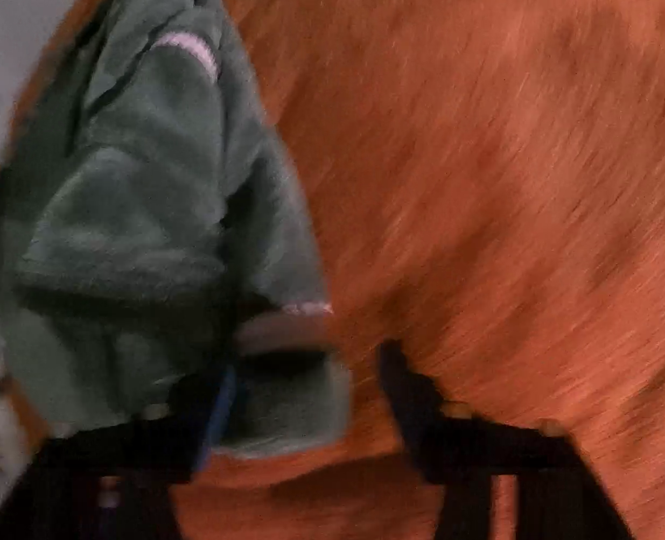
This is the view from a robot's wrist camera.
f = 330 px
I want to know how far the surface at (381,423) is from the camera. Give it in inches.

6.2 inches

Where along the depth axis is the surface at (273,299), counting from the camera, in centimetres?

14.0 centimetres

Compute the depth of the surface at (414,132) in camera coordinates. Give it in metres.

0.138 metres

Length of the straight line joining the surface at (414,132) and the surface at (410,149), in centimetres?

0.9 centimetres

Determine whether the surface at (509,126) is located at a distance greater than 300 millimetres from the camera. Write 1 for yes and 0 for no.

0

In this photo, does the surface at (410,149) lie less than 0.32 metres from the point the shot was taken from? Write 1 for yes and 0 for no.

1

